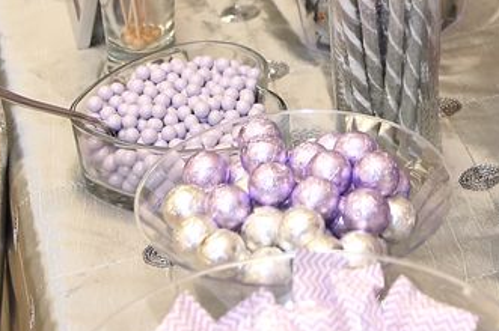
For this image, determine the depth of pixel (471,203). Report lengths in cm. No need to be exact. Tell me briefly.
121 cm, roughly.
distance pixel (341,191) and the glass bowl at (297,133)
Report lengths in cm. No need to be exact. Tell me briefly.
It's about 7 cm.
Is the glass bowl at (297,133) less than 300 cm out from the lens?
yep
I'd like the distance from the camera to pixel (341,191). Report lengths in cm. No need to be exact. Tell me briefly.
I'd estimate 114 cm.
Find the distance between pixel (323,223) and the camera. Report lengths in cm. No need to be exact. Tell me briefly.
112 cm from the camera.
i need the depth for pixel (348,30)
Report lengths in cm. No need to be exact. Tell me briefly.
Its depth is about 123 cm.
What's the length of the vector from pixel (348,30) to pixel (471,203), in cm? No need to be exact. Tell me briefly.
~11 cm
